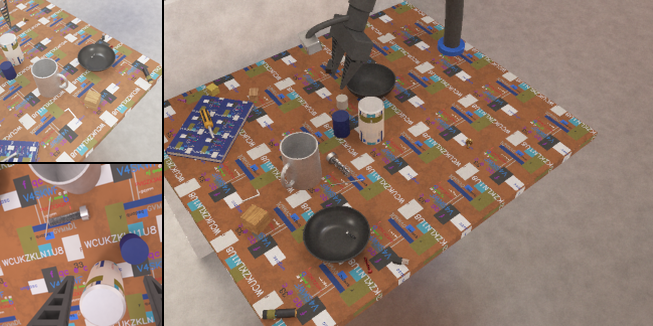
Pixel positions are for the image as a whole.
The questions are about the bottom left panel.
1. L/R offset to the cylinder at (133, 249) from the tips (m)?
0.052 meters right.
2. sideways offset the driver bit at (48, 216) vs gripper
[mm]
106 millimeters left.
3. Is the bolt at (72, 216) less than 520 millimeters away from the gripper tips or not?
Yes.
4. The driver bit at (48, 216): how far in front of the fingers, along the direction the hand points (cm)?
21.9 centimeters.
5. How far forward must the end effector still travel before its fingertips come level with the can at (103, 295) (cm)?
5.8 centimeters.
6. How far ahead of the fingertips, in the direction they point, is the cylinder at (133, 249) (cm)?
12.8 centimeters.
